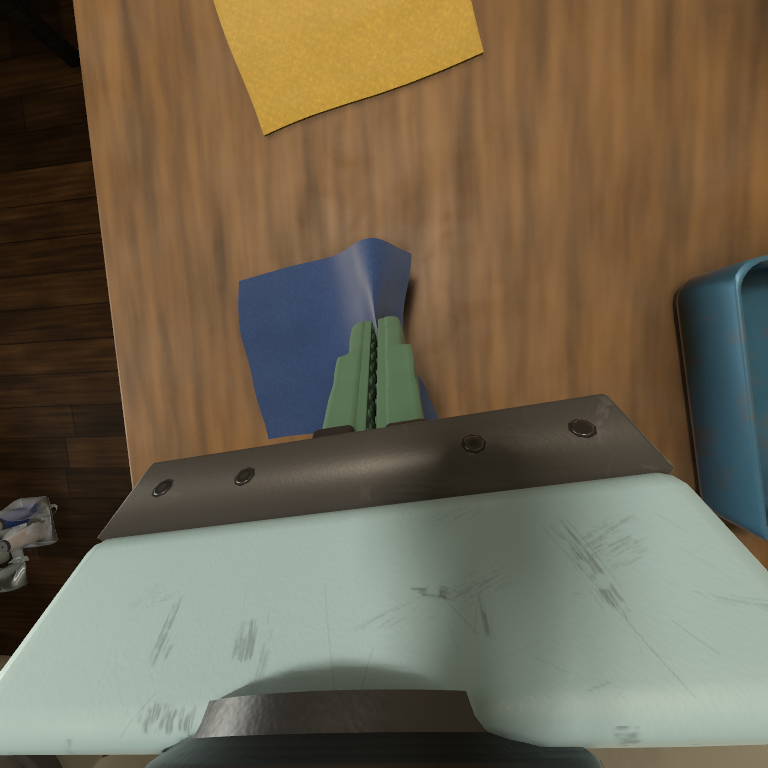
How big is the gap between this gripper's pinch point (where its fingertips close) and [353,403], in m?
0.063

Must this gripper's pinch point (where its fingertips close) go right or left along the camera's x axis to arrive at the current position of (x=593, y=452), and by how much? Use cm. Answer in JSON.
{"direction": "right", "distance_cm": 4.0}

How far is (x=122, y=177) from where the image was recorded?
198 millimetres

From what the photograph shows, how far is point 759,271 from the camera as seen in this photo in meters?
0.159

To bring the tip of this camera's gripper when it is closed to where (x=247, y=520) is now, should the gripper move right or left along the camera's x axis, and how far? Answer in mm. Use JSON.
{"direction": "left", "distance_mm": 24}

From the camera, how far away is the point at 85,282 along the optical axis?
1087 millimetres

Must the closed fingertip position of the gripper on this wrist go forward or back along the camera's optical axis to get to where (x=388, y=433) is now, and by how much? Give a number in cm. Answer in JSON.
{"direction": "back", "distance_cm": 8.4}

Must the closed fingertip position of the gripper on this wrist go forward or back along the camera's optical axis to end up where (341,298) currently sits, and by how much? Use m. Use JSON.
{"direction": "forward", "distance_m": 0.030}

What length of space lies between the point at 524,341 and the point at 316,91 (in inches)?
7.82

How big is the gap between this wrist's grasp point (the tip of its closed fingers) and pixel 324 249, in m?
0.080

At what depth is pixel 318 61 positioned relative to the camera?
178 mm

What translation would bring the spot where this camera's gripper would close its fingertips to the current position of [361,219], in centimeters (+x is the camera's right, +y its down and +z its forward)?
(-1.2, -7.9, 3.3)

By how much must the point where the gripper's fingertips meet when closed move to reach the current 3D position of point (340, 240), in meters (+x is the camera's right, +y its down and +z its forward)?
(-0.025, -0.067, 0.036)

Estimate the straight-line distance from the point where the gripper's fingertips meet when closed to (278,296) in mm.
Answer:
85

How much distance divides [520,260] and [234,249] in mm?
182

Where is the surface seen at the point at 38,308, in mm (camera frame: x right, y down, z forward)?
(-1316, -288, 1117)

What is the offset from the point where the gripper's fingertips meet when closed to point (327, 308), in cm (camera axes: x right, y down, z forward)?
(-3.4, -2.4, 3.6)

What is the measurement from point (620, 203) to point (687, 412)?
0.128m

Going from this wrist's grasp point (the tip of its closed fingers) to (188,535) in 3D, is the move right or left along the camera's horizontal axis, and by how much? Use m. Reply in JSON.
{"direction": "left", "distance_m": 0.035}

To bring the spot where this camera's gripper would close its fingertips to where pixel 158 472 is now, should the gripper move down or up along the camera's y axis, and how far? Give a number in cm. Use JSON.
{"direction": "down", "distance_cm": 4.6}
